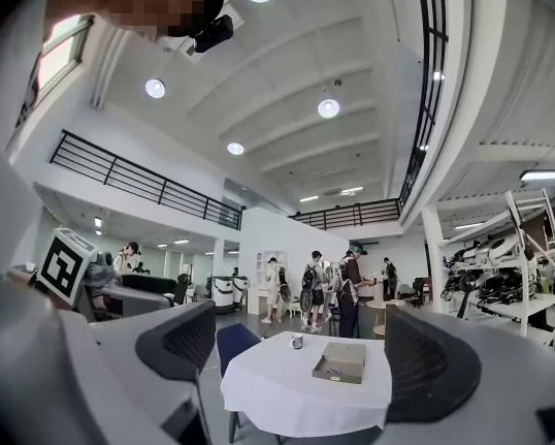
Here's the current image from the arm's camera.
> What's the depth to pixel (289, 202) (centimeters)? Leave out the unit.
953
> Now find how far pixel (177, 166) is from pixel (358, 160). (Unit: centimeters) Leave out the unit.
729
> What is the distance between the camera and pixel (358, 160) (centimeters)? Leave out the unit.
644
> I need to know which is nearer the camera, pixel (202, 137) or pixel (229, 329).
pixel (229, 329)
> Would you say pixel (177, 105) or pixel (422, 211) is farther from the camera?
pixel (177, 105)
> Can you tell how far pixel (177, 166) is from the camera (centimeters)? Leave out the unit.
458
